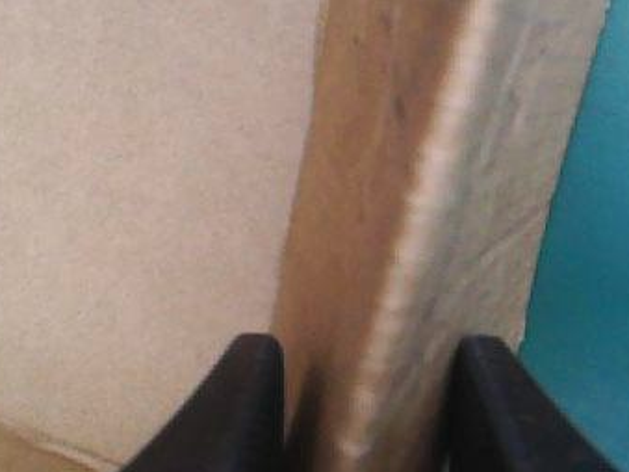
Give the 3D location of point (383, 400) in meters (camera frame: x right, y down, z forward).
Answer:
(0.008, 0.018, 0.105)

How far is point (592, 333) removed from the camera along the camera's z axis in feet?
0.566

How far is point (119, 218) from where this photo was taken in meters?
0.204

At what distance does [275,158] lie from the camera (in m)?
0.188

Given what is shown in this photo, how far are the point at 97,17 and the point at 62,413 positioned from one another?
90mm

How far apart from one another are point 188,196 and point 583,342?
8.6 cm

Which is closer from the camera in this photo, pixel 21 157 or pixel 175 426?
pixel 175 426

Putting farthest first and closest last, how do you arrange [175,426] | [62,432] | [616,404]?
[62,432]
[616,404]
[175,426]

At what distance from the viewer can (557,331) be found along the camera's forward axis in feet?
0.574

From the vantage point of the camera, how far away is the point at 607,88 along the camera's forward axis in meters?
0.164

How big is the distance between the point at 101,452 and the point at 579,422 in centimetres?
10.7

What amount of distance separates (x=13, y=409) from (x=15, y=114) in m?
0.069

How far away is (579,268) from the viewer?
0.171 m

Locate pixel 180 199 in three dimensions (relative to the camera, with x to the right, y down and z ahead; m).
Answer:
(-0.029, -0.008, 0.198)

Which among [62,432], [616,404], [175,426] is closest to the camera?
[175,426]

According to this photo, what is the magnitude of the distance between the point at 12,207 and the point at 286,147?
0.229ft

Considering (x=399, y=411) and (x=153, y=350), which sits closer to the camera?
(x=399, y=411)

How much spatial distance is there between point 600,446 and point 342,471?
0.285ft

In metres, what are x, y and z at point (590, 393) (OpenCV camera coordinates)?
(0.052, 0.030, 0.175)

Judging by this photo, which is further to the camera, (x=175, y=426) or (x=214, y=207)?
(x=214, y=207)

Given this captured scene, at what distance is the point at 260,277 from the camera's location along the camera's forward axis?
0.194 meters

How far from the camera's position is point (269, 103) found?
7.32 inches

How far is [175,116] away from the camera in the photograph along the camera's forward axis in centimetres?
19.4
